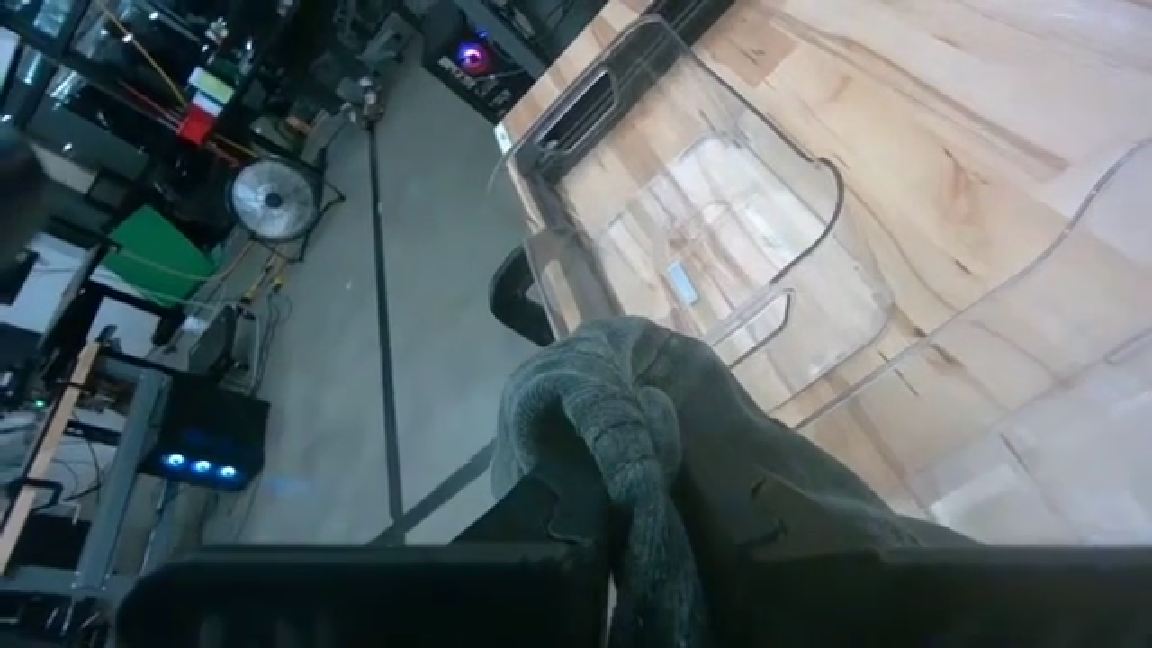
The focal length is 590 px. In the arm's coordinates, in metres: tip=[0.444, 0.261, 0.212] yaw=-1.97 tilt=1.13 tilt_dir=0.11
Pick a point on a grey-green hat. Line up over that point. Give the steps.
Grey-green hat: at (702, 477)
Spot straight below the gripper: (991, 570)
Gap right in the image ≈ 0.025 m, after correcting for the viewing angle (in raw pixels, the point is left of the landing spot)
Gap up in the image ≈ -0.019 m, after correcting for the viewing angle (in raw pixels, the point is above the landing spot)
Image right, in the arm's axes = (cos(yaw), sin(yaw)) = (cos(-1.97), sin(-1.97)) = (-0.389, -0.921)
Image up, in the arm's axes = (-sin(yaw), cos(yaw)) = (0.921, -0.389)
Move = gap right × image right + gap up × image up = 0.025 × (-0.389, -0.921) + (-0.019) × (0.921, -0.389) = (-0.027, -0.016) m
New position = tip + move = (0.444, 0.261) + (-0.027, -0.016) = (0.417, 0.245) m
Length of the move = √((-0.027)² + (-0.016)²) = 0.031 m
Lined up already (within 0.02 m)? 0.031 ≥ 0.02, so no
